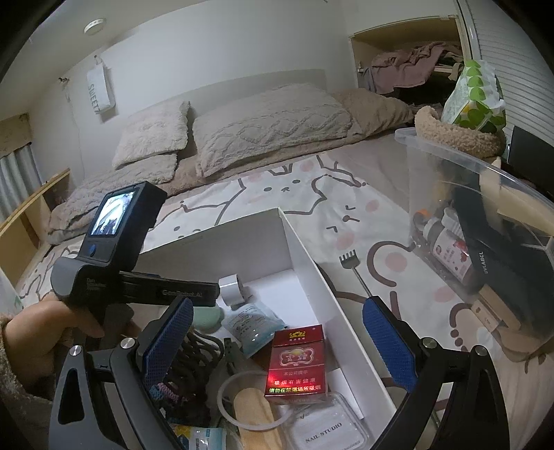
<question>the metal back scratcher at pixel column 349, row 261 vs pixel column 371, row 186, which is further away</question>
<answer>Pixel column 371, row 186</answer>
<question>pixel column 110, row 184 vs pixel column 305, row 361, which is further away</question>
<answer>Pixel column 110, row 184</answer>
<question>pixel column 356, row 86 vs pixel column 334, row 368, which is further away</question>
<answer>Pixel column 356, row 86</answer>
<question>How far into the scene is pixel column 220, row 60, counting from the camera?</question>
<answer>0.804m</answer>
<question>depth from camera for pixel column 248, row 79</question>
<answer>0.908m</answer>
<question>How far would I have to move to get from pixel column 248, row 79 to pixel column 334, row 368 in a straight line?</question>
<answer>1.242m</answer>
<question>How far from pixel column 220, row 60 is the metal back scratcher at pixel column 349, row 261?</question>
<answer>1.162m</answer>
